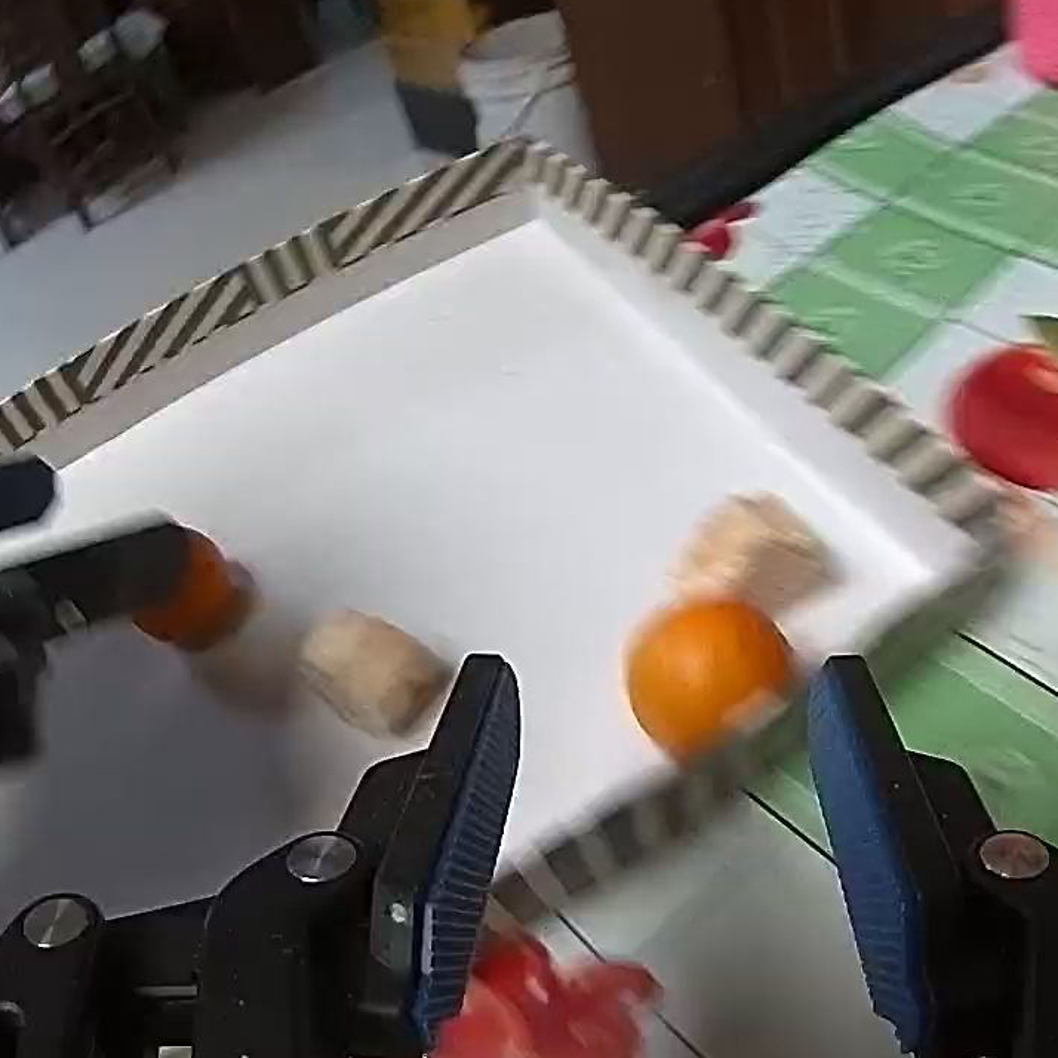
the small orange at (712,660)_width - 3.2 centimeters
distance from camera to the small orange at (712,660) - 16.5 centimeters
